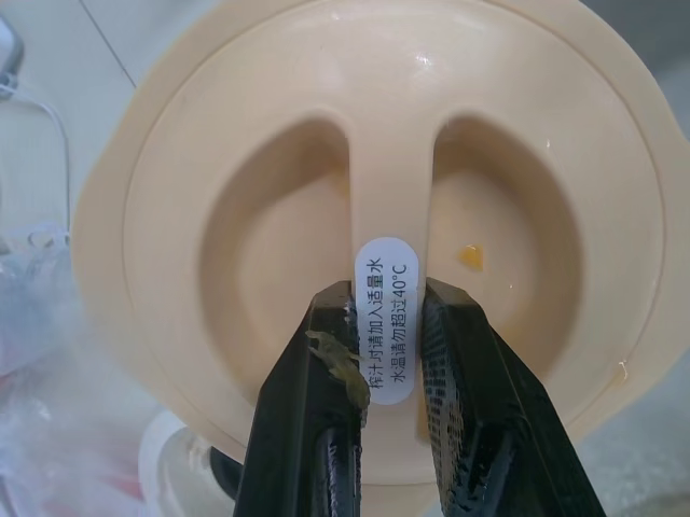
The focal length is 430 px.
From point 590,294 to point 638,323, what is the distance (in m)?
0.014

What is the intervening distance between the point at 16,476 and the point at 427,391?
0.456 m

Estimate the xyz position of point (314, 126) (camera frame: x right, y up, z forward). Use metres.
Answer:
(-0.006, 0.028, 0.086)

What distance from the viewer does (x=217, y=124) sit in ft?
0.280

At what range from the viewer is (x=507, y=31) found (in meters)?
0.083

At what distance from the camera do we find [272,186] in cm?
10.0

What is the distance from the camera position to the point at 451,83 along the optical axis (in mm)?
83

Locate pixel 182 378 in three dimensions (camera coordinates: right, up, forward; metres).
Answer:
(-0.039, -0.029, 0.105)

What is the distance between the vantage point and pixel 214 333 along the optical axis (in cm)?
10.3

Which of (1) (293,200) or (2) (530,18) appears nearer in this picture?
(2) (530,18)

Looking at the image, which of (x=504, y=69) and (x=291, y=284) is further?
(x=291, y=284)

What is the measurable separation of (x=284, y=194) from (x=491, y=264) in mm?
56

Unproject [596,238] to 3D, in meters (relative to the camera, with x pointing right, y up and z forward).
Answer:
(0.055, 0.005, 0.090)

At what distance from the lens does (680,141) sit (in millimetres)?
84

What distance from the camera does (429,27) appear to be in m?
0.082

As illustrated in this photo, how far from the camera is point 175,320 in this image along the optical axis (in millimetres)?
99

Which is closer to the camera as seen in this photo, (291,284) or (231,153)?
(231,153)

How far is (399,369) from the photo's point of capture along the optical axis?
3.81 inches

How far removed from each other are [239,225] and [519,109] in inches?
2.63

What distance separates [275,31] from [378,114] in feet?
0.085

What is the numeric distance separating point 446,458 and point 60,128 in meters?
0.376
